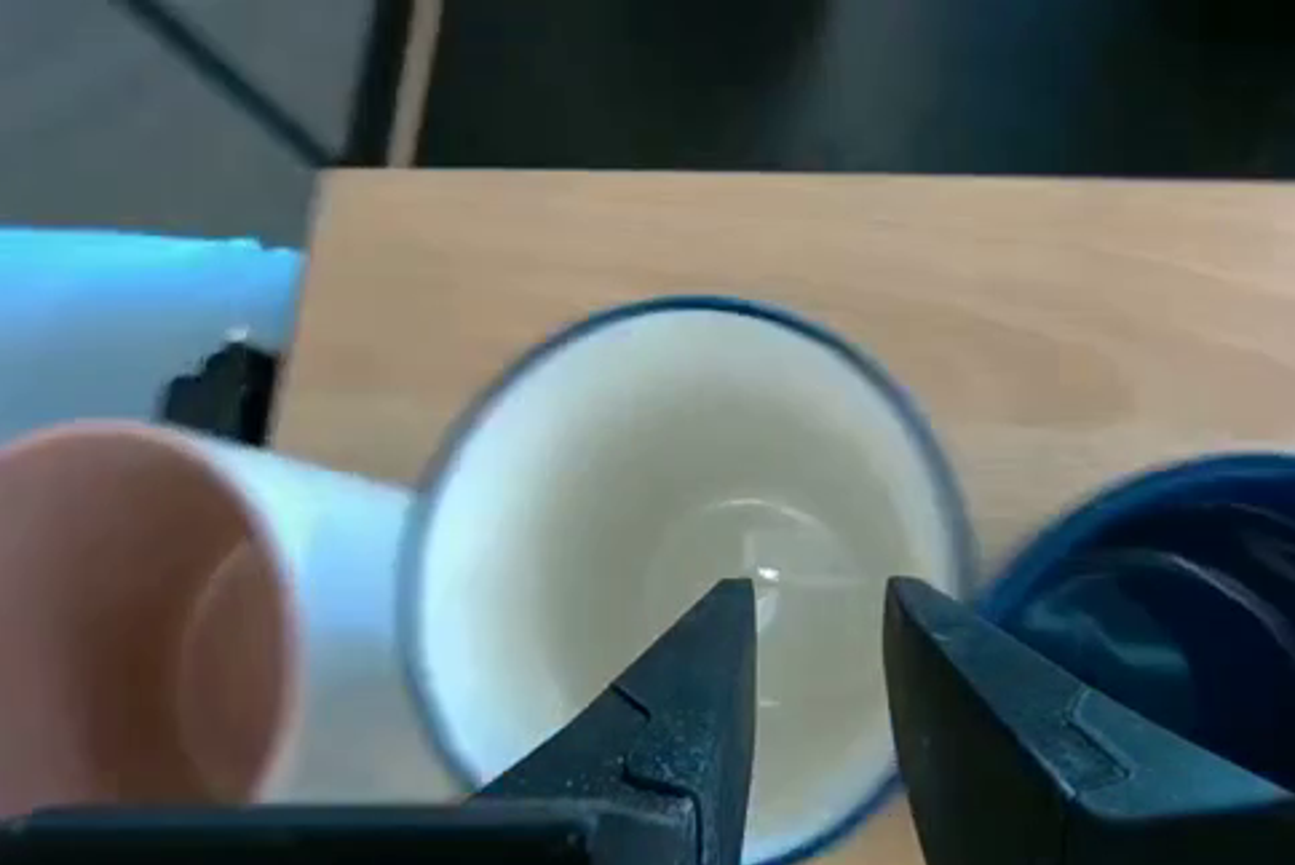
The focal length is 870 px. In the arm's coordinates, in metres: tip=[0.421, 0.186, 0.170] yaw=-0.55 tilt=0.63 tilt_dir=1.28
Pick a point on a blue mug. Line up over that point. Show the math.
Blue mug: at (1269, 593)
Where the gripper would land: (880, 669)
Offset right in the image: about 0.085 m
Offset up in the image: about 0.016 m
Image right, in the arm's axes = (cos(yaw), sin(yaw)) = (cos(-0.55), sin(-0.55)) = (0.853, -0.523)
Image up, in the arm's axes = (-sin(yaw), cos(yaw)) = (0.523, 0.853)
Move = offset right * image right + offset up * image up = 0.085 * (0.853, -0.523) + 0.016 * (0.523, 0.853) = (0.081, -0.031) m
Goal = tip + move = (0.421, 0.186) + (0.081, -0.031) = (0.502, 0.155) m
Length of the move = sqrt(0.081^2 + (-0.031)^2) = 0.087 m
Lined up already (within 0.02 m)? 0.087 >= 0.02, so no
